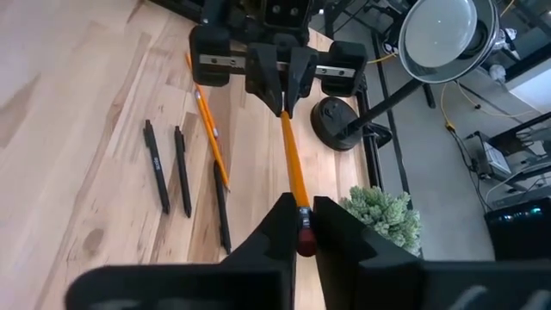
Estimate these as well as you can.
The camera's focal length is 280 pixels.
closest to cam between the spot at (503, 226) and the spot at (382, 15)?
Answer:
The spot at (503, 226) is nearer.
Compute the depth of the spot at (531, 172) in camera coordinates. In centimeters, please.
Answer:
I'd estimate 263 centimetres.
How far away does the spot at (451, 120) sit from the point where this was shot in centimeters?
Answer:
292 centimetres, roughly.
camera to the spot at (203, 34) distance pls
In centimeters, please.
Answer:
Somewhere near 26 centimetres.
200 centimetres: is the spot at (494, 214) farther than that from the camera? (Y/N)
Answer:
Y
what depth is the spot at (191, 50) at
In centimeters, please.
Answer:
It's about 27 centimetres away.
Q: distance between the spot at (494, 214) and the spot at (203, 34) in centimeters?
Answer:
Straight line: 292 centimetres.
